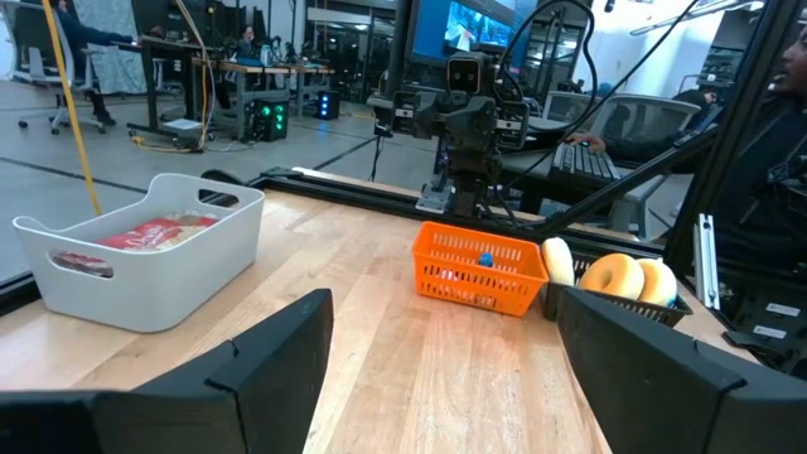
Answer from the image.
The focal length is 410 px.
Q1. Let me know whether the orange basket exceeds 0.09 m in width.
[A] Yes [B] No
A1. A

Q2. How far from the grey tub at (165,273) is the orange basket at (455,293)?
[A] 0.566 m [B] 1.106 m [C] 0.290 m
A2. C

Q3. For the orange basket and the grey tub, which is farther from the camera?
[A] the orange basket [B] the grey tub
A3. A

